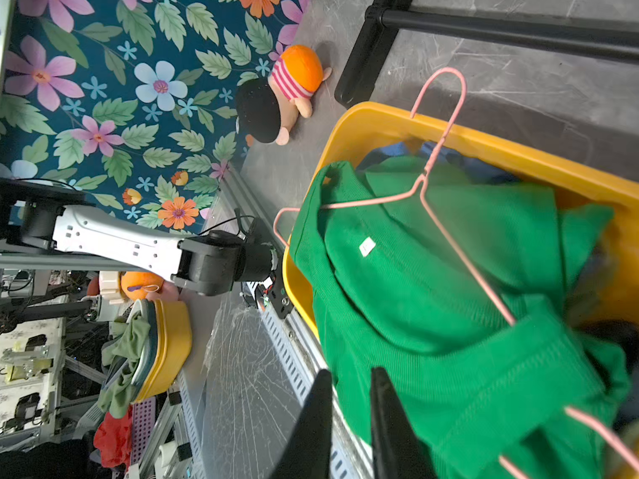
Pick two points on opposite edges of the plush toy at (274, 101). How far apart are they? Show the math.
Real size ≈ 17.1 cm
Opposite edges: (248, 132), (316, 54)
Apparent size = √((316 − 248)² + (132 − 54)²) = 103 px
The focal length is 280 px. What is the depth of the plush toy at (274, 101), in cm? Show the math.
Distance = focal length × real size ÷ apparent size = 280 × 17.1 ÷ 103 = 46.5 cm
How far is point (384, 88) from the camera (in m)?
0.409
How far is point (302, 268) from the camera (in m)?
0.314
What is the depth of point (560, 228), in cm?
18.6
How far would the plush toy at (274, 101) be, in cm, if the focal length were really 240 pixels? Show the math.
Distance = focal length × real size ÷ apparent size = 240 × 17.1 ÷ 103 = 39.8 cm
